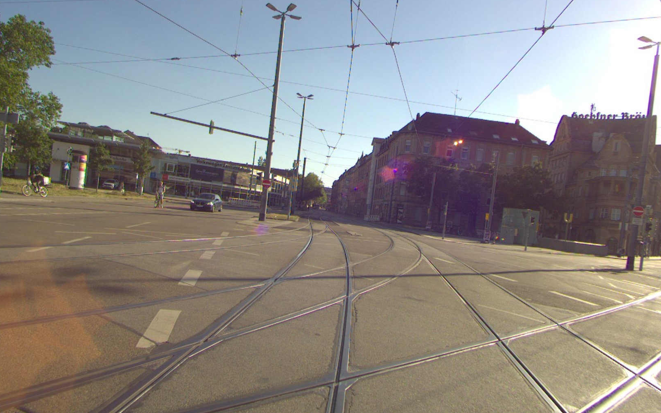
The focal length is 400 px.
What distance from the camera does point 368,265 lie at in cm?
1160

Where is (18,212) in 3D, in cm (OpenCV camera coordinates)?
(-1087, 18, 1344)

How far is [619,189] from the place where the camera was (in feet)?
225

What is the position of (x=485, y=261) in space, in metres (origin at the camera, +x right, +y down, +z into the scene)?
(6.85, 2.34, 18.25)

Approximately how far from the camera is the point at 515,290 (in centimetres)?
1069

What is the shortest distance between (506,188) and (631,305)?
51.7 metres

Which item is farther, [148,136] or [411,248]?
[148,136]

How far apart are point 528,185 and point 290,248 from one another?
5427 centimetres

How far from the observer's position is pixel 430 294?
8.32 metres

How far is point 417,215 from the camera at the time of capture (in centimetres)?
6864

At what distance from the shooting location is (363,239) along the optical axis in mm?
22976

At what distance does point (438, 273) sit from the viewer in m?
12.0

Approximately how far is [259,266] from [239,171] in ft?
235

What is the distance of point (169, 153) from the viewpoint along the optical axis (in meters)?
70.0

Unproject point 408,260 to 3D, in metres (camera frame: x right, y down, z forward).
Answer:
(2.75, 1.85, 14.45)

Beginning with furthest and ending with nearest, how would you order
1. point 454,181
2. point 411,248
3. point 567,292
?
point 454,181, point 411,248, point 567,292

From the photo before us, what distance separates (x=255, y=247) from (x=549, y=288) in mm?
8510

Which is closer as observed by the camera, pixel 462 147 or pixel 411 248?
pixel 411 248

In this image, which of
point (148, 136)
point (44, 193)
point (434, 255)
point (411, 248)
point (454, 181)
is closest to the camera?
point (434, 255)

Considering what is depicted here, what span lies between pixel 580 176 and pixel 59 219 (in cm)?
8603

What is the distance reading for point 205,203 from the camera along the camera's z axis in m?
30.7

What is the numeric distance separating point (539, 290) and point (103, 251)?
1079 centimetres

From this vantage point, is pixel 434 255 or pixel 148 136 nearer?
pixel 434 255
